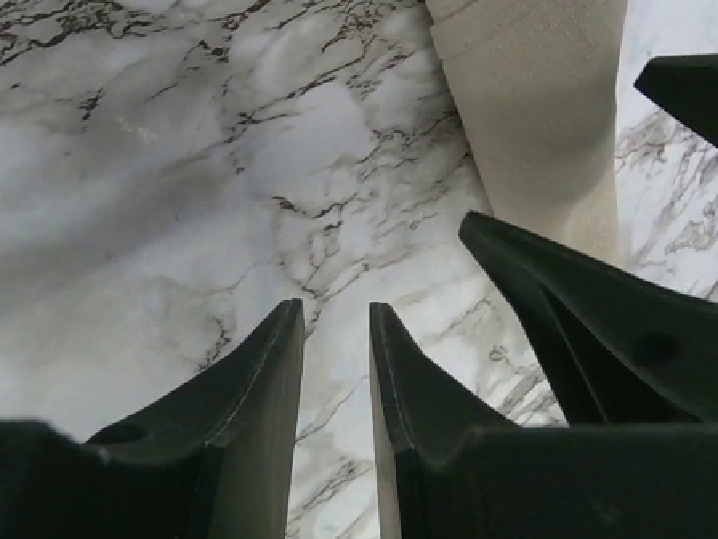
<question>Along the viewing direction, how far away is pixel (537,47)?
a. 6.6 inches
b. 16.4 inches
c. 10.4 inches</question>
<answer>a</answer>
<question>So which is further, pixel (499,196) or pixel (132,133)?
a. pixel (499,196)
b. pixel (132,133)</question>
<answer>a</answer>
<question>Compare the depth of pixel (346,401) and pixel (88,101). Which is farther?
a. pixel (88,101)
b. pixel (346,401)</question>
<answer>b</answer>
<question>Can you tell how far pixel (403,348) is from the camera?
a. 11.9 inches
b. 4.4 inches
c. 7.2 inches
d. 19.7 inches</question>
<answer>b</answer>
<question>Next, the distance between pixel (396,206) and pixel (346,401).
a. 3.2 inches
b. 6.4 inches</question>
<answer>a</answer>
